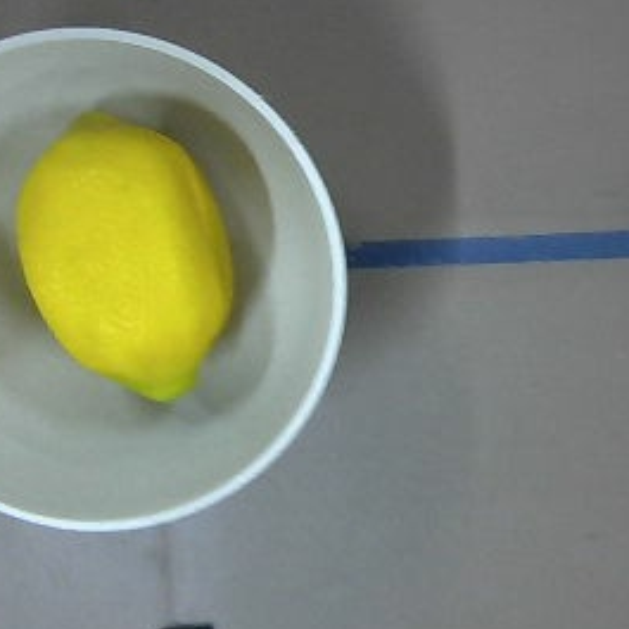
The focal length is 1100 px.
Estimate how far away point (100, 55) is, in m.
0.334
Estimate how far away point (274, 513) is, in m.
0.411
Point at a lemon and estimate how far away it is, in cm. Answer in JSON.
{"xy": [124, 257], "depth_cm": 33.6}
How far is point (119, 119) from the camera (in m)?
0.364
